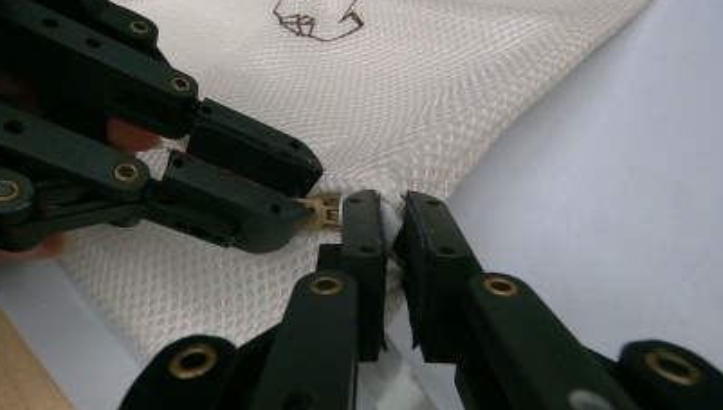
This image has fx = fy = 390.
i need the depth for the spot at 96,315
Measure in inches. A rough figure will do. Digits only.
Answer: 6
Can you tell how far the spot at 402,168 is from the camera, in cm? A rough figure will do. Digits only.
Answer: 11
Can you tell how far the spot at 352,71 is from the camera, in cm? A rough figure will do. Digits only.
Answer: 20
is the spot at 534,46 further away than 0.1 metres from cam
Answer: Yes
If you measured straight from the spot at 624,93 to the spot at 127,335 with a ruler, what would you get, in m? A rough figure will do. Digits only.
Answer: 0.23
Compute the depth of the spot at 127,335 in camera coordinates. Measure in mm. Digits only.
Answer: 132
